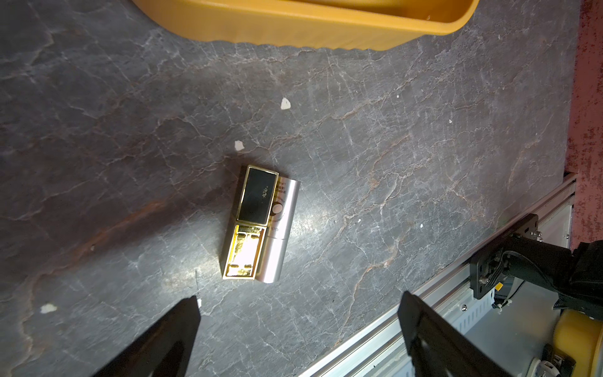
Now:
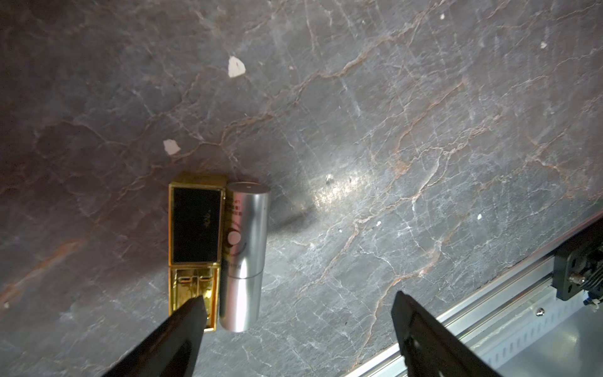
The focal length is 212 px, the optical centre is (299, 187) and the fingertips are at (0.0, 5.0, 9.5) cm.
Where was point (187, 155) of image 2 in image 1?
[247, 152]
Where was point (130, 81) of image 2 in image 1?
[224, 101]
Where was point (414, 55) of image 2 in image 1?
[383, 115]
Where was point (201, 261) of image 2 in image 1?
[255, 221]
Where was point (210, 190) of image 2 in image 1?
[270, 173]
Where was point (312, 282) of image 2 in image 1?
[313, 261]
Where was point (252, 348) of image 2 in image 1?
[264, 315]
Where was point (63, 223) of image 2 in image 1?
[155, 187]
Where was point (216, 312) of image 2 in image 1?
[256, 266]
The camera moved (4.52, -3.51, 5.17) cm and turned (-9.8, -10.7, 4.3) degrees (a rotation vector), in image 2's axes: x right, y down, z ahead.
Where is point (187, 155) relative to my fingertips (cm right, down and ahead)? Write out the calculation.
Match in image 1: (247, 152)
Lens distortion: small
With the camera's turn undone = (247, 152) rotated by (9.8, 10.7, -4.3) degrees = (282, 118)
Parallax in x = 282 - 187 = 95 px
Pixels from centre = 282 - 299 = -17 px
Depth = (focal length * move right - pixels from centre * move ahead) / parallax = (212 * 4.52 - (-17) * 5.17) / 95 = (958.24 - (-87.89)) / 95 = 1046.13 / 95 = 11.0 cm
Right of the camera = (x - centre x) * depth / focal length = (187 - 299) * 11.0 / 212 = -5.8 cm
Down from the camera = (y - centre y) * depth / focal length = (155 - 187) * 11.0 / 212 = -1.7 cm
From the fingertips = (right, down, depth) - fingertips = (-5.8, -1.7, 11.0) - (0.0, 5.0, 9.5) = (-5.8, -6.7, 1.5) cm
Between the fingers? no
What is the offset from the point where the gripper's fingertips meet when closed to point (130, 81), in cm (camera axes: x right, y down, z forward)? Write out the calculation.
Match in image 1: (224, 101)
Lens distortion: small
With the camera's turn undone = (224, 101) rotated by (9.8, 10.7, -4.3) degrees = (254, 66)
Parallax in x = 254 - 130 = 124 px
Pixels from centre = 254 - 299 = -45 px
Depth = (focal length * move right - pixels from centre * move ahead) / parallax = (212 * 4.52 - (-45) * 5.17) / 124 = (958.24 - (-232.65)) / 124 = 1190.89 / 124 = 9.6 cm
Right of the camera ≈ -7.7 cm
Down from the camera ≈ -4.5 cm
From the fingertips = (right, down, depth) - fingertips = (-7.7, -4.5, 9.6) - (0.0, 5.0, 9.5) = (-7.7, -9.5, 0.1) cm
Between the fingers? no
